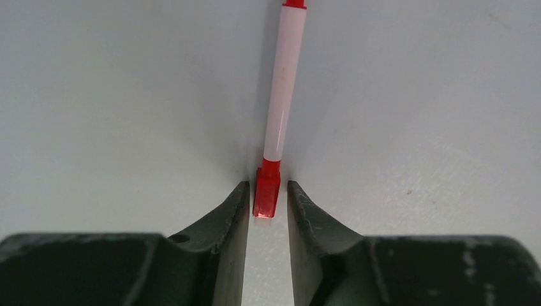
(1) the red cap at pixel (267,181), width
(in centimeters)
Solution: 1.2 centimeters.
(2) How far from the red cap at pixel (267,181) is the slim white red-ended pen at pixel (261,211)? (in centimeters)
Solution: 1.9 centimeters.
